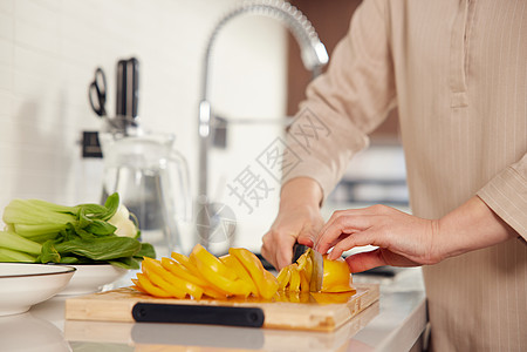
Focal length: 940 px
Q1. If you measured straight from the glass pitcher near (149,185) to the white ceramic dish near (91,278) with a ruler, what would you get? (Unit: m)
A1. about 0.406m

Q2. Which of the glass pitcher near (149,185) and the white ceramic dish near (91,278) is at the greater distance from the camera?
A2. the glass pitcher

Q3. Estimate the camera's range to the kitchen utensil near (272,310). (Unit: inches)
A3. about 39.5in

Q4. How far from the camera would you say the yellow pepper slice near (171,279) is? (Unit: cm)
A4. about 107.1cm

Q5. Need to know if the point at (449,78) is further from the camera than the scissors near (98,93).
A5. no

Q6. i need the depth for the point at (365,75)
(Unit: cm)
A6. about 154.5cm

